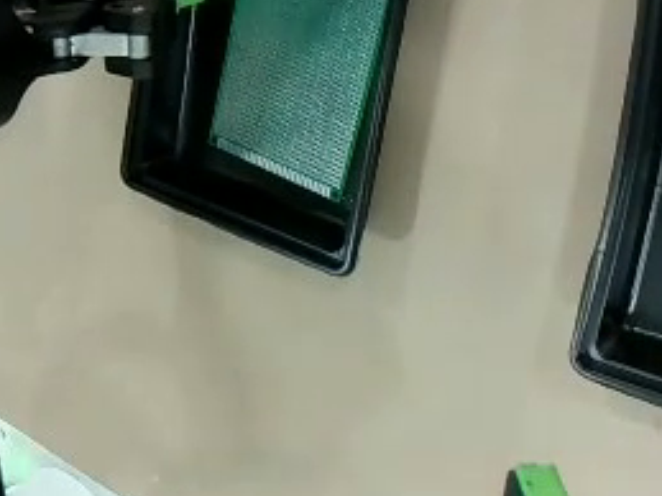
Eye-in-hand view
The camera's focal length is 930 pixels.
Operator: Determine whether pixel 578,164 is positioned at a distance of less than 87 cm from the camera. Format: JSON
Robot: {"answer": true}
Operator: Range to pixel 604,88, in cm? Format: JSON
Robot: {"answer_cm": 33.8}
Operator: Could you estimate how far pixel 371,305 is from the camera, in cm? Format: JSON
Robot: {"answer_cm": 42.1}
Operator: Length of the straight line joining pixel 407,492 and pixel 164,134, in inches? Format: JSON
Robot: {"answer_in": 8.3}
